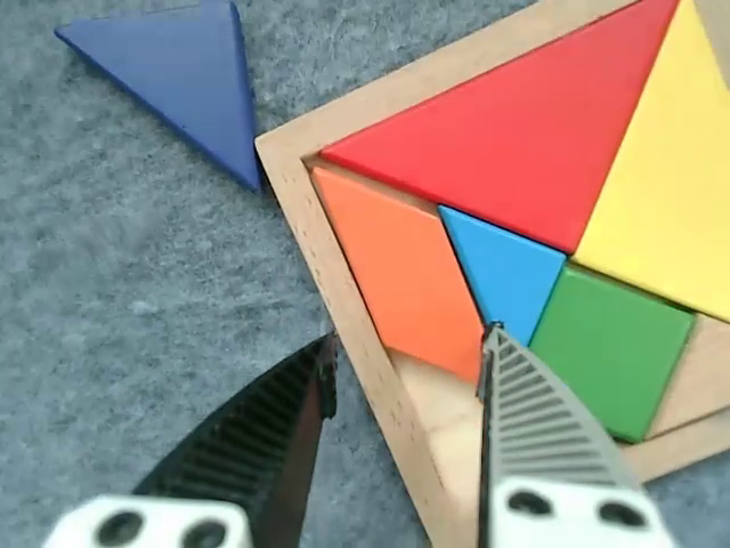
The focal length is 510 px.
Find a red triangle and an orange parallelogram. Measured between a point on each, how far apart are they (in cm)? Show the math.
Red triangle: at (513, 137), depth ~ 12.5 cm
Orange parallelogram: at (400, 274), depth ~ 12.9 cm
Offset across the image ~ 4.3 cm
Depth offset = 12.9 - 12.5 = 0.4 cm
Straight-line distance = sqrt(offset across the image**2 + depth offset**2) = sqrt(4.3**2 + 0.4**2) = 4.3 cm
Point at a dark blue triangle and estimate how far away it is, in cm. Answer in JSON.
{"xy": [183, 74], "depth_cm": 12.8}
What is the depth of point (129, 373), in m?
0.144
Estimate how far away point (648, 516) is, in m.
0.071
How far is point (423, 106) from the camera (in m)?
0.126
